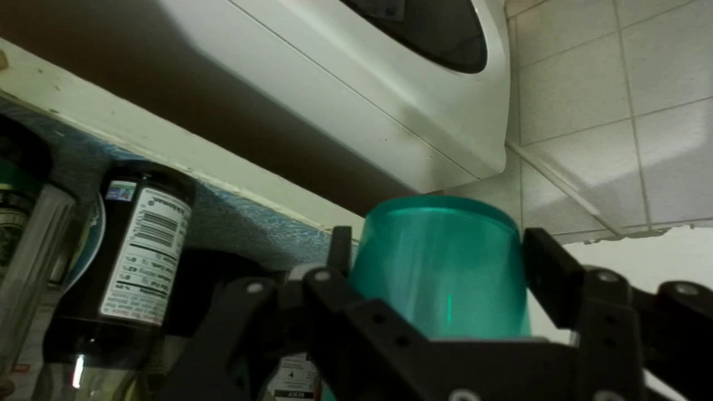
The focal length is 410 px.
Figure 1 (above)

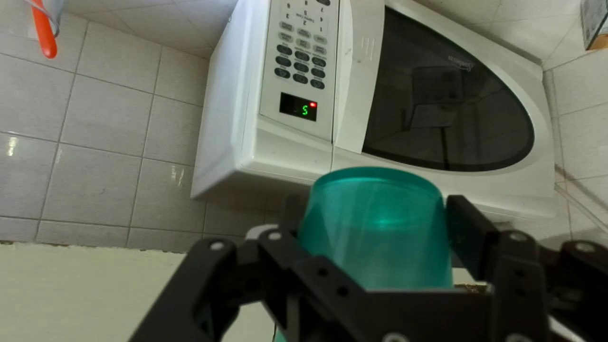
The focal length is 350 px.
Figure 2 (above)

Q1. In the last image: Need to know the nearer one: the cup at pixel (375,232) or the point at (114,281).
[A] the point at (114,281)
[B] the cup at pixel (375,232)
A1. B

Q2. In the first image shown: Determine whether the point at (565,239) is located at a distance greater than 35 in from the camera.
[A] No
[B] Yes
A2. A

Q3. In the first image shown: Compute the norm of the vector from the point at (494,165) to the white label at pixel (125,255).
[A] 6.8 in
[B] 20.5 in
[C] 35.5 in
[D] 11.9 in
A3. D

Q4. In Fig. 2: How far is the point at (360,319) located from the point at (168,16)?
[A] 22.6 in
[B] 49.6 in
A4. A

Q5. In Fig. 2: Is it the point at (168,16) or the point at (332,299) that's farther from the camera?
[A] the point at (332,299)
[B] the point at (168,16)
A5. B

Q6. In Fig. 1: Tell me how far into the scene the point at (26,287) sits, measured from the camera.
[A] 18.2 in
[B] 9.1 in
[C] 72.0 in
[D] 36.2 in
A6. B

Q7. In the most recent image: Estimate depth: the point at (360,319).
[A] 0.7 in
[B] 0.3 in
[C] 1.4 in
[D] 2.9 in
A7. D

